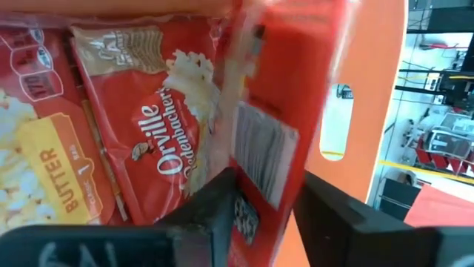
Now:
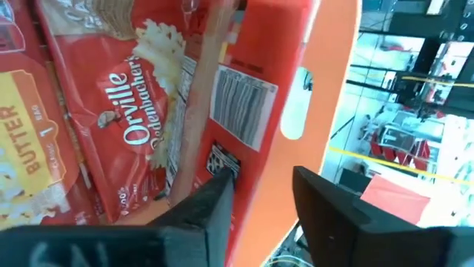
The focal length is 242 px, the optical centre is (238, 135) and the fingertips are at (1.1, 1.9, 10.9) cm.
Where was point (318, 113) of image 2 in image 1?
[362, 130]
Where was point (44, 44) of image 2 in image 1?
[81, 85]
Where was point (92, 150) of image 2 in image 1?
[127, 183]
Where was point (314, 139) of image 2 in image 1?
[359, 158]
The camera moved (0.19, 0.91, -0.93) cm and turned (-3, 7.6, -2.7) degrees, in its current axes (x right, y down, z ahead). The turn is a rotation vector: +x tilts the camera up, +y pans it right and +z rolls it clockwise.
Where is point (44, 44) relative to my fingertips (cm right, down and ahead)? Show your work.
Same point in image 1: (81, 85)
Lens distortion: small
With the camera's turn undone = (81, 85) rotated by (3, -7.6, 2.7) degrees = (31, 57)
Disparity in x = 31 - 44 = -13 px
Pixels from centre = 31 - 238 = -207 px
Depth = (focal length * move right - pixels from centre * move ahead) / disparity = (242 * 0.19 - (-207) * (-0.93)) / (-13) = (45.98 - 192.51) / (-13) = -146.53 / (-13) = 11.3 cm
Right of the camera ≈ -9.2 cm
Down from the camera ≈ -4.3 cm
From the fingertips = (right, down, depth) - fingertips = (-9.2, -4.3, 11.3) - (1.1, 1.9, 10.9) = (-10.3, -6.2, 0.4) cm
Between the fingers? no
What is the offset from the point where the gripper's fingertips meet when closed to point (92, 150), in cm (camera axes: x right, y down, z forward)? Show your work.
Same point in image 1: (127, 183)
Lens distortion: small
With the camera's turn undone = (127, 183) rotated by (3, -7.6, 2.7) degrees = (85, 167)
Disparity in y = 167 - 150 = 17 px
Pixels from centre = 167 - 135 = 32 px
Depth = (focal length * move down - pixels from centre * move ahead) / disparity = (242 * 0.91 - 32 * (-0.93)) / 17 = (220.22 - (-29.76)) / 17 = 249.98 / 17 = 14.7 cm
Right of the camera = (x - centre x) * depth / focal length = (92 - 238) * 14.7 / 242 = -8.9 cm
Down from the camera = (y - centre y) * depth / focal length = (150 - 135) * 14.7 / 242 = 0.9 cm
From the fingertips = (right, down, depth) - fingertips = (-8.9, 0.9, 14.7) - (1.1, 1.9, 10.9) = (-10.0, -1.0, 3.8) cm
Between the fingers? no
